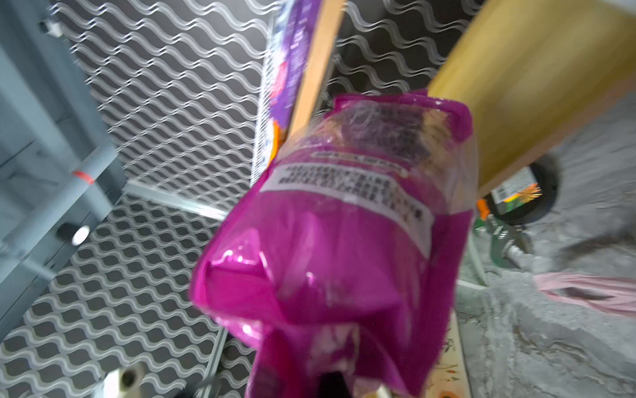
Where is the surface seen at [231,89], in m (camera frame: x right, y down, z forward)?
(-0.223, -0.261, 0.571)

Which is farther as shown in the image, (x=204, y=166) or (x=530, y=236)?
(x=204, y=166)

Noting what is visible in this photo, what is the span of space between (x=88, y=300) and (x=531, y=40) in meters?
1.091

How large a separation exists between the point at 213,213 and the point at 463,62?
3.109ft

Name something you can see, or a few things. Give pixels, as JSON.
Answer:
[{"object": "packet", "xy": [347, 241]}]

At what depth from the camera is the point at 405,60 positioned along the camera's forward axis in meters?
0.460

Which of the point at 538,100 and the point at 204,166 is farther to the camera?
the point at 204,166

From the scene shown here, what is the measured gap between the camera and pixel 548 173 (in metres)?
0.294

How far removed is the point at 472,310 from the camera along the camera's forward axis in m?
0.365

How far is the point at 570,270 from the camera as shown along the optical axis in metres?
0.266

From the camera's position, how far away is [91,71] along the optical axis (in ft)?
1.903

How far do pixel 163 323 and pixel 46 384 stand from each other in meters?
0.264

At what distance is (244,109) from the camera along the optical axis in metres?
0.609

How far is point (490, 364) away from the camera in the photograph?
32.2cm

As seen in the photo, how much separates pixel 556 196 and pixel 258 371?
1.266 feet

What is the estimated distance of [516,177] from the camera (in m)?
0.326

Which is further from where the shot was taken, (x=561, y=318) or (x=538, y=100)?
(x=561, y=318)

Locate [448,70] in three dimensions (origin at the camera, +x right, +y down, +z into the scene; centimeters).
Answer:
(16.5, -15.4, 29.5)
